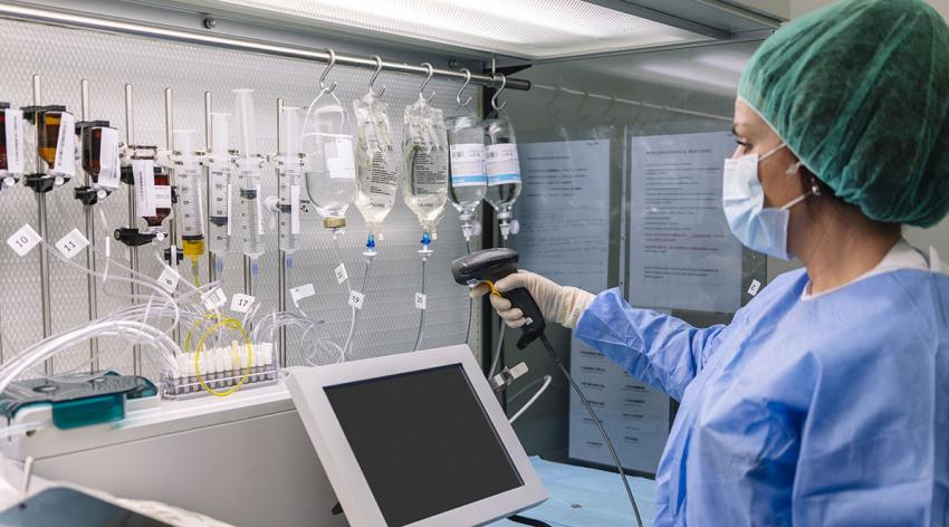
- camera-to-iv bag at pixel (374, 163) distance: 1.9 m.
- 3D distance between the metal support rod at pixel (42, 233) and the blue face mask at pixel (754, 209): 0.9 m.
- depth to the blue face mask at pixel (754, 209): 1.4 m.
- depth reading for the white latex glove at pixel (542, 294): 1.8 m.
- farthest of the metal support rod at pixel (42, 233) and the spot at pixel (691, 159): The spot at pixel (691, 159).
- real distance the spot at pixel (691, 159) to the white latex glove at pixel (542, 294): 0.4 m.
